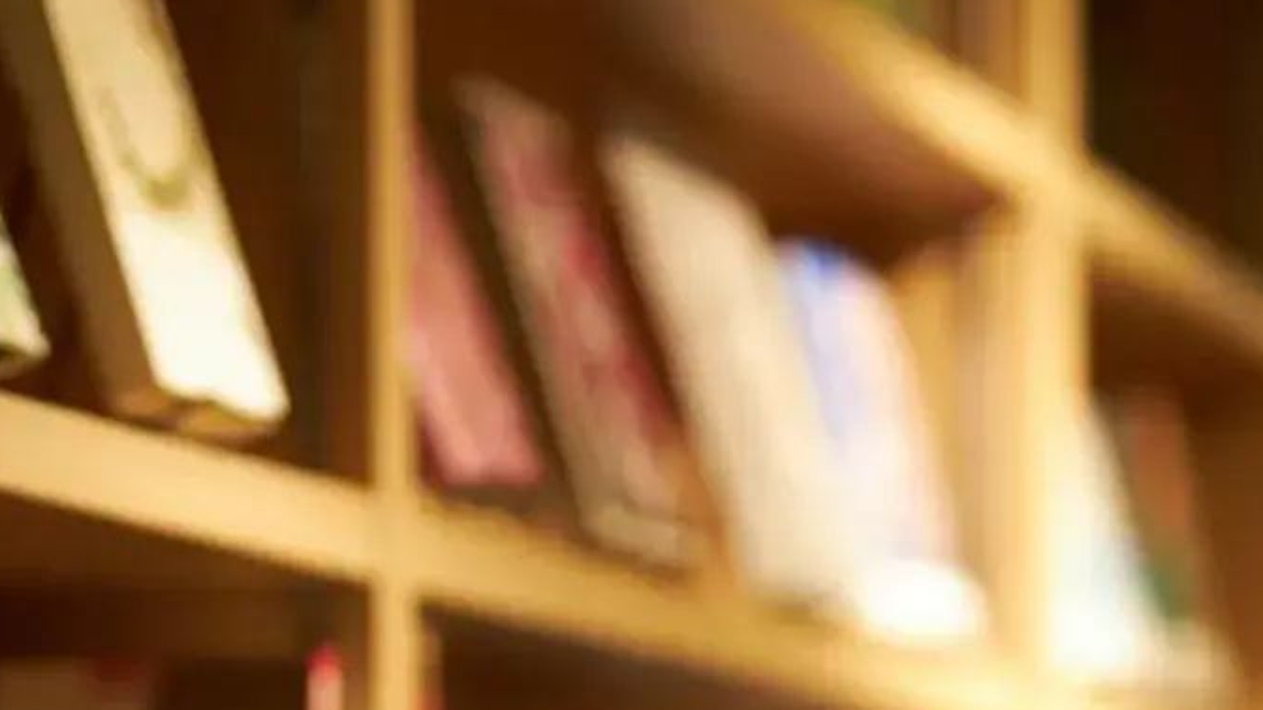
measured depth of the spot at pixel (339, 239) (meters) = 1.79
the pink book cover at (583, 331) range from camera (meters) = 2.01
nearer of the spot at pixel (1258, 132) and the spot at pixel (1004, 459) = spot at pixel (1004, 459)
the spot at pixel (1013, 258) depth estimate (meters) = 2.36
